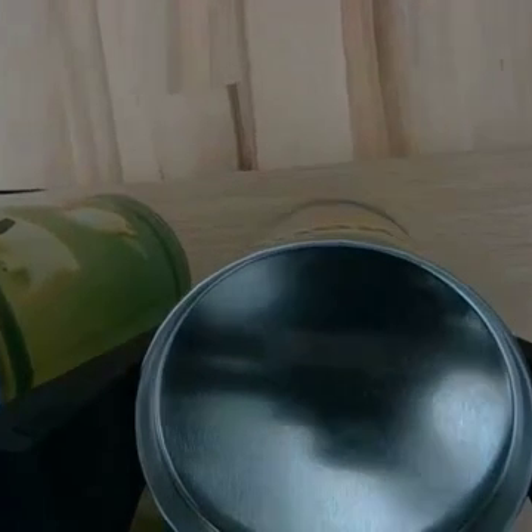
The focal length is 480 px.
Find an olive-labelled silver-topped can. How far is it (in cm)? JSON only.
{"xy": [336, 399], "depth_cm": 8.0}
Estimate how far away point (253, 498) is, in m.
0.080
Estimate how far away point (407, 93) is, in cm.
20.4
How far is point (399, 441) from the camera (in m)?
0.079
